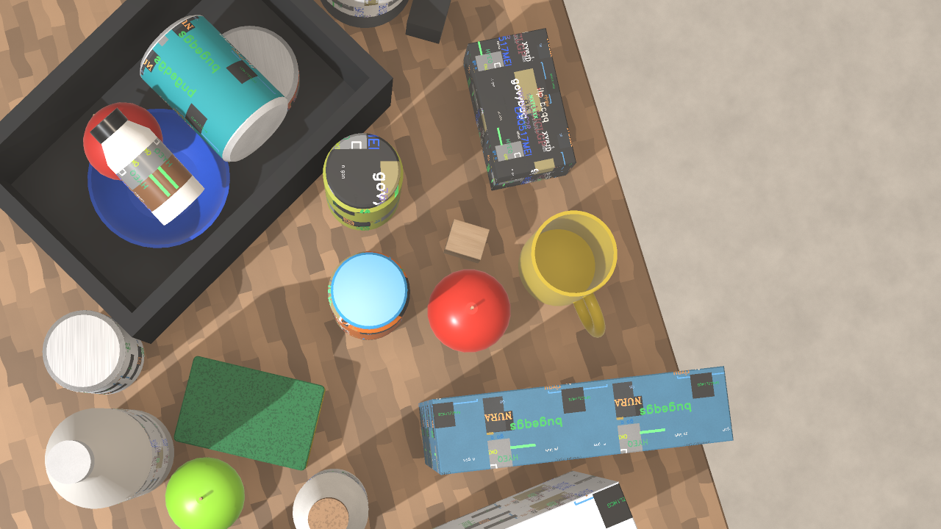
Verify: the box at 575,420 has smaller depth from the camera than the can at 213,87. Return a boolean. true
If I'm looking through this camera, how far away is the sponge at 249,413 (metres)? 1.39 m
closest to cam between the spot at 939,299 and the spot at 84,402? the spot at 84,402
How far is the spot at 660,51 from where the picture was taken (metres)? 2.43 m
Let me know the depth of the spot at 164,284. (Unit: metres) 1.32 m
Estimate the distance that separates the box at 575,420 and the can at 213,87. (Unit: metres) 0.43 m
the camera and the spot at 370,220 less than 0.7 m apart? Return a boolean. false
